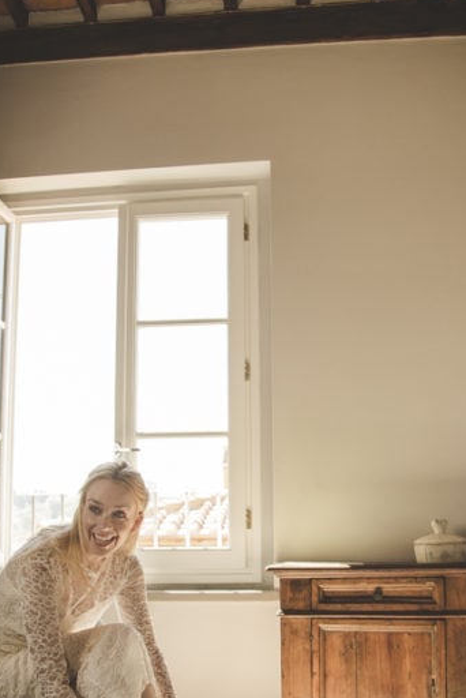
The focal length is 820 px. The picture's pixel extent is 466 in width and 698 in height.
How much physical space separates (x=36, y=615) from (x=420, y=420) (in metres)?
1.98

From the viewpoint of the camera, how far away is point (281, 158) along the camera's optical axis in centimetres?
377

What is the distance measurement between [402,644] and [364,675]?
0.18m

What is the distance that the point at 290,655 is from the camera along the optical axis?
289 centimetres

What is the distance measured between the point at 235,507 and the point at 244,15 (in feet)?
7.25

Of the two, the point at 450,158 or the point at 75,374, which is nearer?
the point at 450,158

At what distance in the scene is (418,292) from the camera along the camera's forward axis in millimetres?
3536

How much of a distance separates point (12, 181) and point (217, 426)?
1521mm

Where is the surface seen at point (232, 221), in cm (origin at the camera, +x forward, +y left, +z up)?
(389, 0, 59)

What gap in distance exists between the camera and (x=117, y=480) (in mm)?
2108

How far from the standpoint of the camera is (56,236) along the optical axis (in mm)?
4261

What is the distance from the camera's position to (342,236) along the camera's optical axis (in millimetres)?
3640

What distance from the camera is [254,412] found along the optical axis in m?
3.65

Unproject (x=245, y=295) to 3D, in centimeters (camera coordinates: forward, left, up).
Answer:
(380, -6, 24)

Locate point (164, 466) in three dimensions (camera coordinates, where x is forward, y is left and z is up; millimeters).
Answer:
(3684, 310, -534)

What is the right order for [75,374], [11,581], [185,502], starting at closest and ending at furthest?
[11,581]
[185,502]
[75,374]

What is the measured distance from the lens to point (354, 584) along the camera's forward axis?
115 inches

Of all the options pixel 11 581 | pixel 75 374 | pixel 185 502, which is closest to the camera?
pixel 11 581

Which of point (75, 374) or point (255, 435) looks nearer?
point (255, 435)

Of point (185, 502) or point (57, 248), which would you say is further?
point (57, 248)

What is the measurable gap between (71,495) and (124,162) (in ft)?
5.28

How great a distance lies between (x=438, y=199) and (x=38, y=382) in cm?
223

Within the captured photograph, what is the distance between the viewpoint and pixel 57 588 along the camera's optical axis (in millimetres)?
2006
